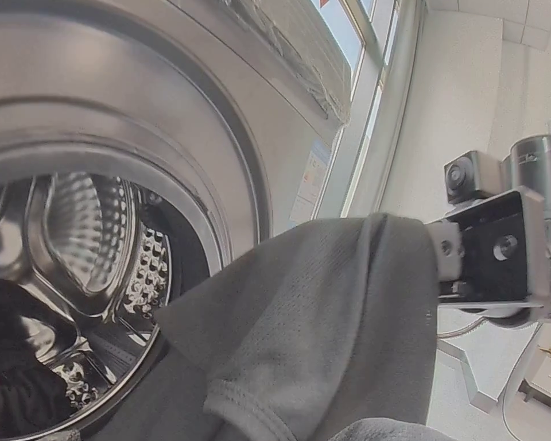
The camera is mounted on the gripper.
Query: Which one's further back, the spot at (299, 258) or the spot at (403, 212)?
Result: spot at (403, 212)
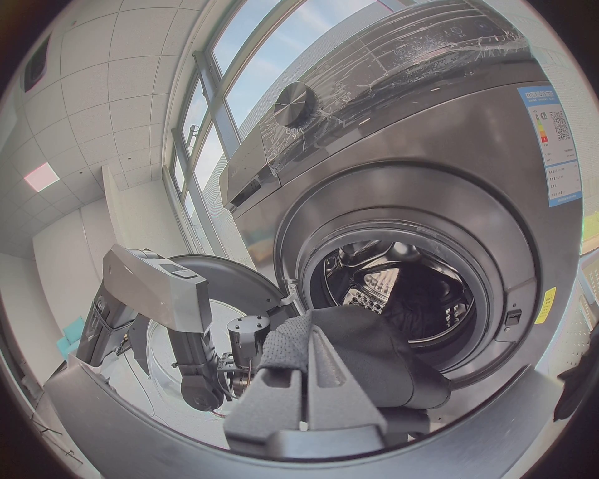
Query: Which one's further back, the spot at (357, 288) or the spot at (206, 249)?
Result: spot at (206, 249)
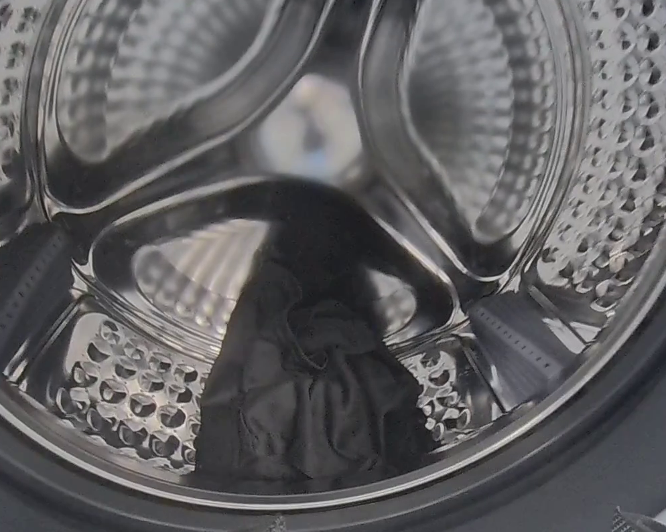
Query: Which one's further back, the dark garment seen at (308, 395) or the spot at (249, 310)?
Result: spot at (249, 310)
